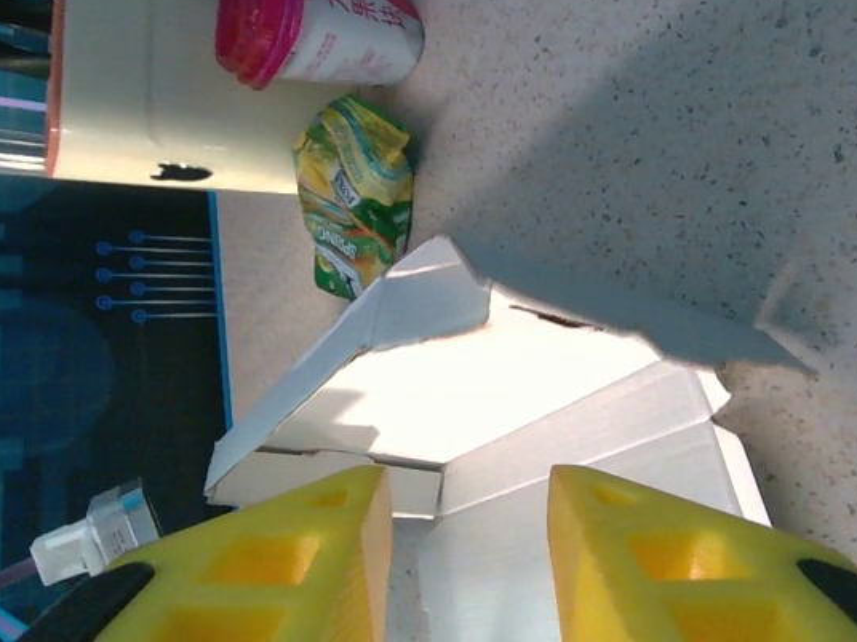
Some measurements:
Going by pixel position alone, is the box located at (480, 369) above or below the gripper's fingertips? above
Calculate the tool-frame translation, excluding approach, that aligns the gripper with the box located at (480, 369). right 0.7 centimeters / down 8.8 centimeters
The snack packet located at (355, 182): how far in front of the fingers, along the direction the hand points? about 29.5 centimeters
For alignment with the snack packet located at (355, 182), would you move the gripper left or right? left
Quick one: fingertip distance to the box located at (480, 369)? about 17.7 centimeters
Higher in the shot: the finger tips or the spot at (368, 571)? the finger tips
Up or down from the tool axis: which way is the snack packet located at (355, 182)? down
